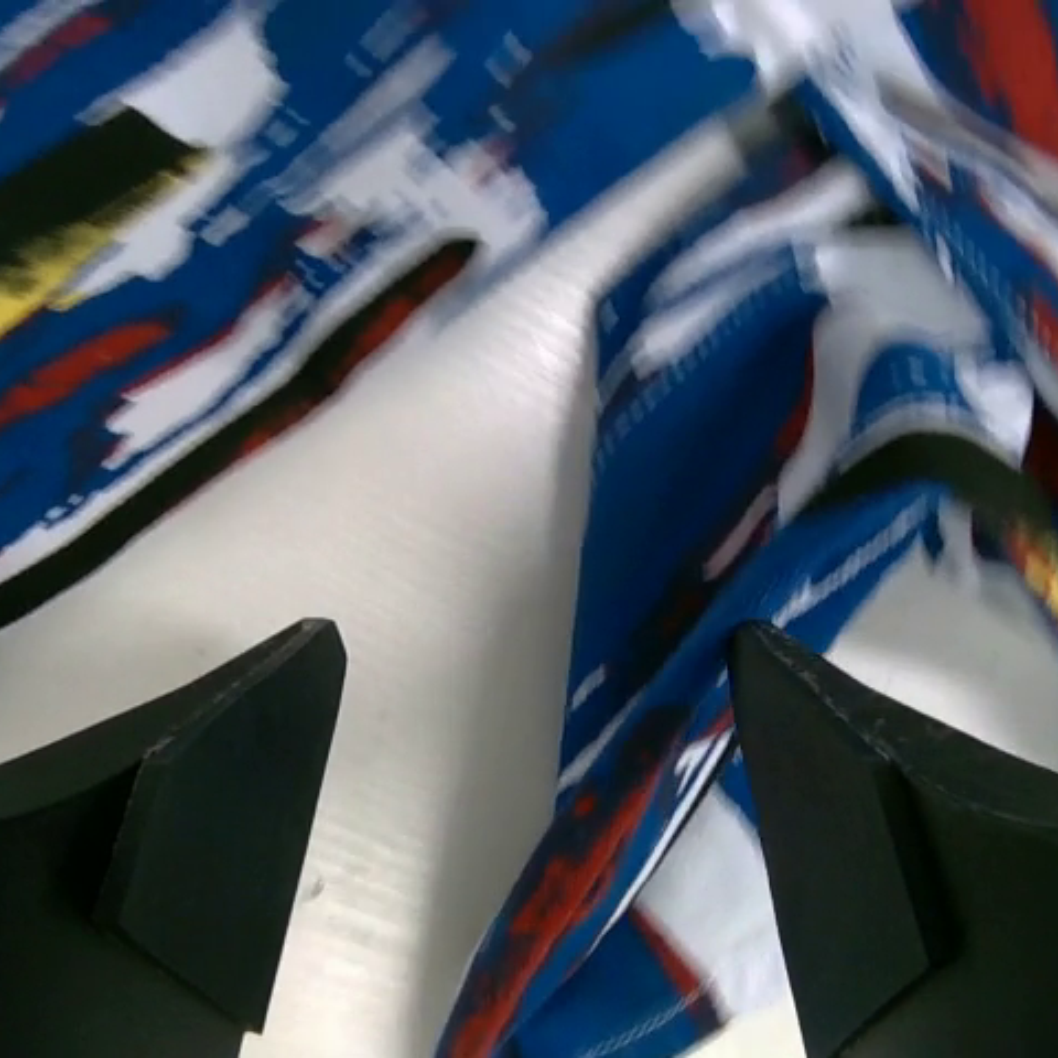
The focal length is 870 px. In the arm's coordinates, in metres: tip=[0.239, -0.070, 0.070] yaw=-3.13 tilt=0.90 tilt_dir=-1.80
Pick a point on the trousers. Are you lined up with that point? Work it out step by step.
Trousers: pixel (691, 552)
Spot straight below the gripper: (465, 602)
Error right in the picture ≈ 0.047 m
Error up in the picture ≈ 0.012 m
Picture right, in the arm's axes = (cos(yaw), sin(yaw)) = (cos(-3.13), sin(-3.13)) = (-1.000, -0.012)
Picture up, in the arm's axes = (-sin(yaw), cos(yaw)) = (0.012, -1.000)
Move = error right × picture right + error up × picture up = 0.047 × (-1.000, -0.012) + 0.012 × (0.012, -1.000) = (-0.047, -0.013) m
Goal = tip + move = (0.239, -0.070) + (-0.047, -0.013) = (0.192, -0.083) m
Length of the move = √((-0.047)² + (-0.013)²) = 0.049 m
Lined up (within 0.02 m)? 0.049 ≥ 0.02, so no
